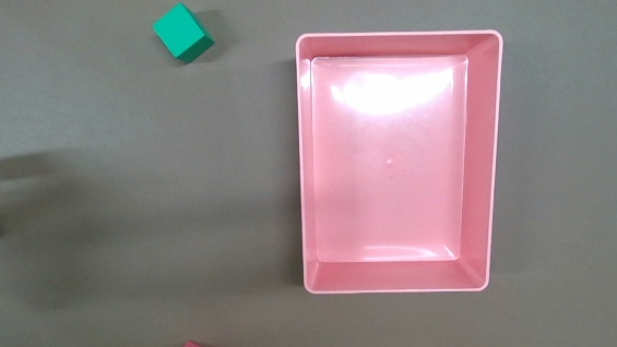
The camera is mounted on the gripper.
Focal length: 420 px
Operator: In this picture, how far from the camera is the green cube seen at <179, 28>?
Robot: About 531 mm
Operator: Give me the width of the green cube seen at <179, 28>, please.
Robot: About 52 mm
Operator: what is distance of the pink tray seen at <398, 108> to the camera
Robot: About 598 mm
